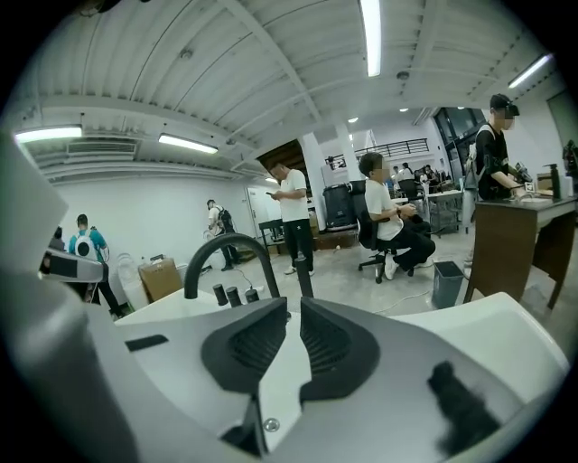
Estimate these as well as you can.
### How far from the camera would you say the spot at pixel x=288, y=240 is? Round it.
1.9 metres

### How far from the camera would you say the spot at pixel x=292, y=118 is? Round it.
2.4 metres

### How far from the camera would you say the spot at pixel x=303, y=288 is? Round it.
0.3 metres

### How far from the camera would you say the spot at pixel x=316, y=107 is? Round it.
2.2 metres

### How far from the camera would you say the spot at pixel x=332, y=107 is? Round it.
2.2 metres

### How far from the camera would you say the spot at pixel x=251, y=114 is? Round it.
2.1 metres

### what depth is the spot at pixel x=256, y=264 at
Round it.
3.0 metres

